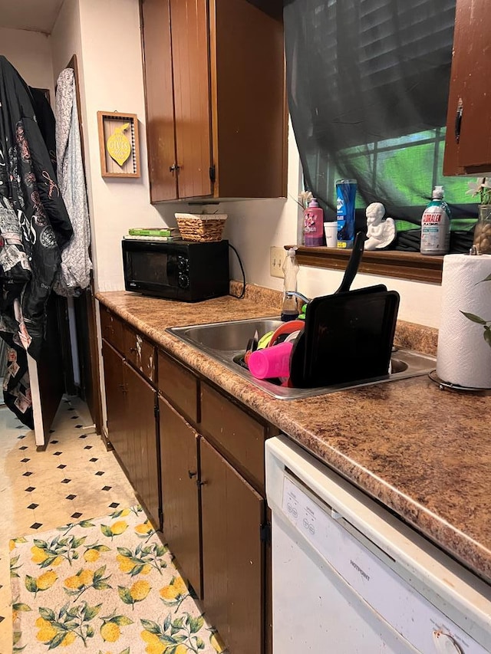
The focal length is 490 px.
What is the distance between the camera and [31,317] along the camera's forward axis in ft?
8.27

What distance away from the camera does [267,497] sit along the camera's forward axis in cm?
101

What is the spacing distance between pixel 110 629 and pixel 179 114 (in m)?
1.96

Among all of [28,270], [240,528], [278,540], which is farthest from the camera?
[28,270]

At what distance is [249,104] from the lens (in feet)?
6.13

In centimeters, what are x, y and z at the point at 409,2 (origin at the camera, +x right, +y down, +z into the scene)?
(43, -85, 129)

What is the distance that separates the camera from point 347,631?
765 millimetres

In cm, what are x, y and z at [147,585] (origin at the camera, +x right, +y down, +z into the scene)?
(-35, 92, 175)

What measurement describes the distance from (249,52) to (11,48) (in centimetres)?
207

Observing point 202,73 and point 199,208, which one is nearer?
point 202,73

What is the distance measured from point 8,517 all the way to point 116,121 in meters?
1.95

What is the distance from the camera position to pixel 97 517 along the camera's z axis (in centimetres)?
215

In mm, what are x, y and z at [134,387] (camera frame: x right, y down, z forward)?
(-465, 254, 2061)

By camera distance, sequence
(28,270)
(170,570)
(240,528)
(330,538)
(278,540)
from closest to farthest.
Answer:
(330,538), (278,540), (240,528), (170,570), (28,270)

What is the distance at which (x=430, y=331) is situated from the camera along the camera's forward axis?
1.34 m

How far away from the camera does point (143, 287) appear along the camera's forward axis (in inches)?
94.5

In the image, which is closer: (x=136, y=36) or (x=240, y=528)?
(x=240, y=528)

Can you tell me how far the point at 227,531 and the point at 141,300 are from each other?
1325 mm

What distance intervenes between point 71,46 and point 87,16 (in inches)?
11.7

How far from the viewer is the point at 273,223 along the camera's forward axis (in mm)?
2082

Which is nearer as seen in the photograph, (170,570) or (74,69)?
(170,570)

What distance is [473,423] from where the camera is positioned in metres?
0.89

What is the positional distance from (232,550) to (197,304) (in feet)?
3.78
